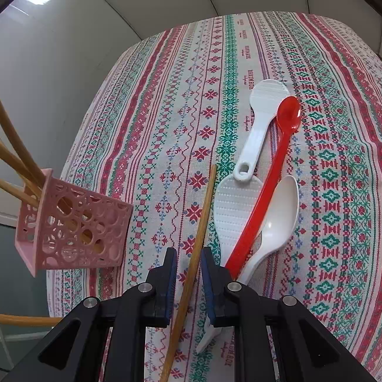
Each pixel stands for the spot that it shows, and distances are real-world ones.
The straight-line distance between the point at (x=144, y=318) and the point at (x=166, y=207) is 11.7 cm.
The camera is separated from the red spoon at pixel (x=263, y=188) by 13.2 cm.
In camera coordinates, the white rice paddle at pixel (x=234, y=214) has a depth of 14.2 cm.
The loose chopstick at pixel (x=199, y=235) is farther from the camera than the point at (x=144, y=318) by 8.9 cm.
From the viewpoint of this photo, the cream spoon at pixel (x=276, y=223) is 12.1 cm away.
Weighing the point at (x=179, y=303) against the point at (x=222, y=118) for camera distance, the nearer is the point at (x=179, y=303).
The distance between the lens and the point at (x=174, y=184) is 17.4 cm.
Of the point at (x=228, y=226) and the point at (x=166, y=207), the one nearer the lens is the point at (x=228, y=226).
